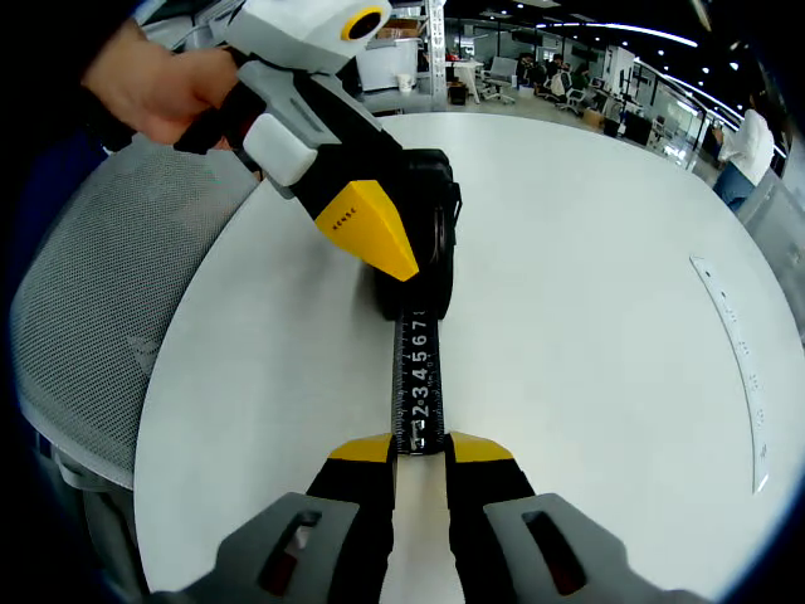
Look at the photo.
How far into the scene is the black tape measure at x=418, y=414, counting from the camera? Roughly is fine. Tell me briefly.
The black tape measure at x=418, y=414 appears at a camera distance of 11 cm.
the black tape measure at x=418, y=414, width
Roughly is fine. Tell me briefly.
The estimated width of the black tape measure at x=418, y=414 is 2 cm.
